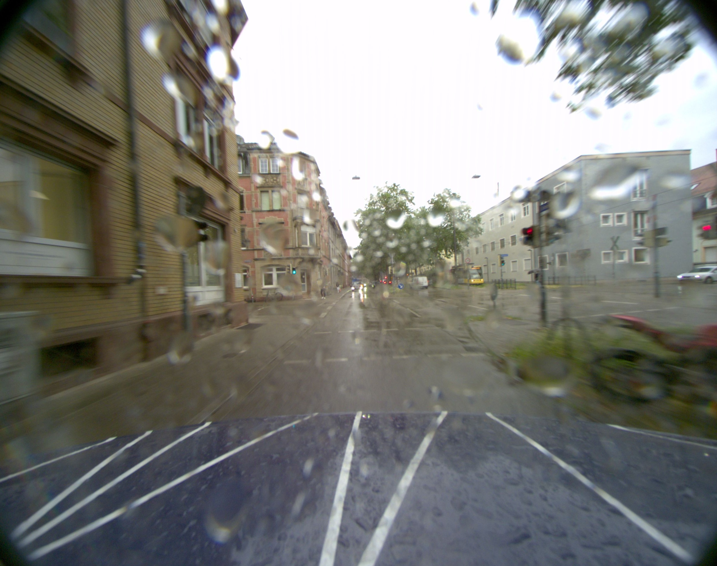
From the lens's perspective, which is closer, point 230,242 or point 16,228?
point 16,228

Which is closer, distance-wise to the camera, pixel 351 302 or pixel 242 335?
pixel 242 335

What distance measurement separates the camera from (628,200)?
25.7 meters

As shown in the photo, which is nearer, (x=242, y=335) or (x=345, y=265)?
(x=242, y=335)

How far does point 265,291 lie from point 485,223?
41.5 meters

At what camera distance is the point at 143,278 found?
16.4 feet

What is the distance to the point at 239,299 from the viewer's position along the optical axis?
8.93 metres

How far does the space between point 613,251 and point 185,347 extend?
36387 millimetres

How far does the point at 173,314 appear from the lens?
5707 mm

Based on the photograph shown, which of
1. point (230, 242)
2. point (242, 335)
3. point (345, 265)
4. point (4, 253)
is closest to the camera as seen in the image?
point (4, 253)

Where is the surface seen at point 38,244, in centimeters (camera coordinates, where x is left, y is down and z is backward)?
(504, -65, -396)

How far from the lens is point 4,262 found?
3270mm

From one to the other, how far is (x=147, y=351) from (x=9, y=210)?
110 inches

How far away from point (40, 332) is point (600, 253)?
36.8 metres

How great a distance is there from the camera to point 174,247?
587cm

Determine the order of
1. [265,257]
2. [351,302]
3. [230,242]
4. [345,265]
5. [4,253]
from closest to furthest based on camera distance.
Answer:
[4,253] < [230,242] < [351,302] < [265,257] < [345,265]

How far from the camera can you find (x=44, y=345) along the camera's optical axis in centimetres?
342

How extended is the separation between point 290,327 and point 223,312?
8.06 feet

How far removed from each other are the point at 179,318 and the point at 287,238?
17.9 metres

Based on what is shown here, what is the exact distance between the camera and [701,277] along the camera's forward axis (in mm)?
20445

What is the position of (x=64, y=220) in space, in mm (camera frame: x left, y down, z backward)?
(5024, -1108, -4274)

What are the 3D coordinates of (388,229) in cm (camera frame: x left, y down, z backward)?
(-428, -853, -3804)

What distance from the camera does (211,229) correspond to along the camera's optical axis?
25.6ft
